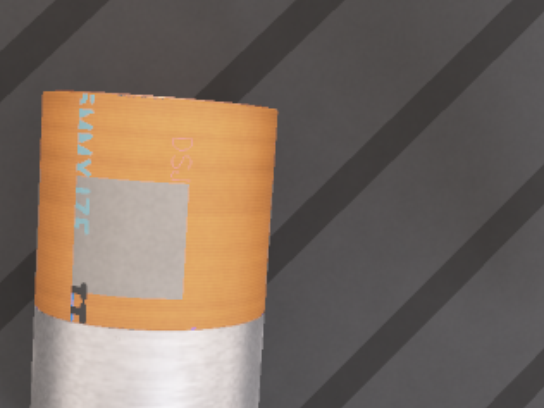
Q: distance camera point x=281, y=14
Use centimetres. Return JSON.
A: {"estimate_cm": 14.7}
Q: How much is the distance from point x=281, y=14 to the battery near x=147, y=319? Use centimetres. Return JSON.
A: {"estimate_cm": 5.9}
Q: How far does point x=236, y=105 sit from point x=243, y=343? Use centimetres. Return JSON.
A: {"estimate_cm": 3.3}
Q: Please report the distance between the lens and the battery near x=147, y=319. Use centimetres. Return JSON.
A: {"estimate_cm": 11.5}
Q: From the camera, how far is point x=45, y=105? Use centimetres. Return JSON.
A: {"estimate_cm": 12.2}
Q: Camera distance of point x=307, y=250? Use centimetres. Return JSON.
A: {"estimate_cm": 15.1}
